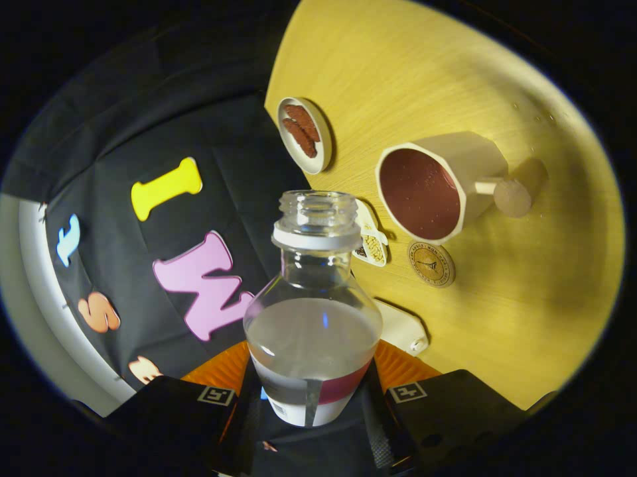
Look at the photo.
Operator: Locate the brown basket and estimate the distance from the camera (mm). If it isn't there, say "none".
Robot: none
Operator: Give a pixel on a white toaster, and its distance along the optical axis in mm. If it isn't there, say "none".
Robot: none
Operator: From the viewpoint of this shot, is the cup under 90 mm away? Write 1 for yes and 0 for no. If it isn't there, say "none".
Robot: 0
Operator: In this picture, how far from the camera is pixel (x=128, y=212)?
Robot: Roughly 587 mm.
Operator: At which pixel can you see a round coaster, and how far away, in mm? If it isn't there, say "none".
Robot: (x=431, y=264), 312 mm
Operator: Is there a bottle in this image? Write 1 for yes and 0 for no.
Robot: 1
